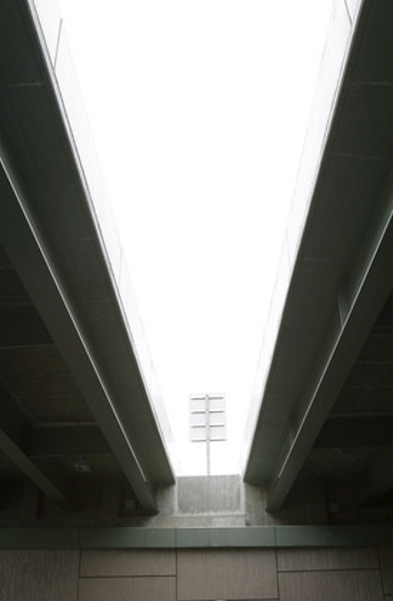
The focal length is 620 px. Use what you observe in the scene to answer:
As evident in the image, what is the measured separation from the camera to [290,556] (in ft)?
42.8

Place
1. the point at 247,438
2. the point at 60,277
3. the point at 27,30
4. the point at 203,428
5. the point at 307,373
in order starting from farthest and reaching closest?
the point at 203,428 > the point at 247,438 > the point at 307,373 > the point at 60,277 > the point at 27,30

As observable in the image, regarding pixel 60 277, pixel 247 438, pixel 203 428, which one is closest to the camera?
pixel 60 277

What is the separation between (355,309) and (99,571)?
9428mm

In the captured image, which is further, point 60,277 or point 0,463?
point 0,463

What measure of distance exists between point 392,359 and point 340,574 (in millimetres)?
6151

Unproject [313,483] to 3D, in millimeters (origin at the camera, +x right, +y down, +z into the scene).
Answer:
(2639, 4134, 13794)

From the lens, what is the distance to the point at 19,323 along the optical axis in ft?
25.7

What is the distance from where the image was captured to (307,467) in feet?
43.1

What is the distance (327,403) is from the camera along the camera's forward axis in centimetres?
880

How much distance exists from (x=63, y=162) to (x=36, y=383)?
18.2ft

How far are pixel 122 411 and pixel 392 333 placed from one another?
14.9ft

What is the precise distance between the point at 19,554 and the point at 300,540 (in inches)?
243

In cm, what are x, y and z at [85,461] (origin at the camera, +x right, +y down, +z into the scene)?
(-233, 339, 1278)

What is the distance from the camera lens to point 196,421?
1530cm

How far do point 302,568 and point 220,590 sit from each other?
5.86 ft

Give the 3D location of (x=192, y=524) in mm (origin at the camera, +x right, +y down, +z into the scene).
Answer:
(-95, 4963, 13434)

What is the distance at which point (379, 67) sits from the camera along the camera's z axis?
173 inches

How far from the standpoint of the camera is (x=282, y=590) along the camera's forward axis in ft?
41.6

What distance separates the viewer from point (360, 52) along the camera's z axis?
14.2 ft

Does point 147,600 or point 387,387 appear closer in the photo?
point 387,387

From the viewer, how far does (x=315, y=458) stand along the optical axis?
12.7m

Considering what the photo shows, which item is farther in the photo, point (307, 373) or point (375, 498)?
point (375, 498)
